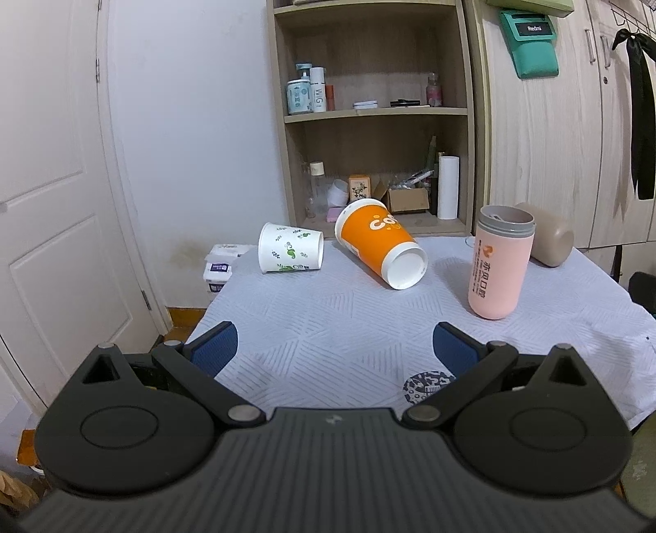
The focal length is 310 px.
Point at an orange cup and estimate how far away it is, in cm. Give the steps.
Location: (365, 228)
Opposite edges: (364, 262), (401, 225)
Apparent size = √((401 − 364)² + (262 − 225)²) = 52 px
True size ≈ 6.7 cm
Distance from the camera = focal length × true size ÷ apparent size = 310 × 6.7 ÷ 52 = 39.9 cm
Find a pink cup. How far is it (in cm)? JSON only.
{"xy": [504, 230], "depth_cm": 24.7}
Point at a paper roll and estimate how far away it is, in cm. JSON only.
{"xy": [449, 165], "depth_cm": 76.3}
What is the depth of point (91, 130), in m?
0.89
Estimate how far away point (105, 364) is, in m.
0.07
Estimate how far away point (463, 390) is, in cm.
6.8
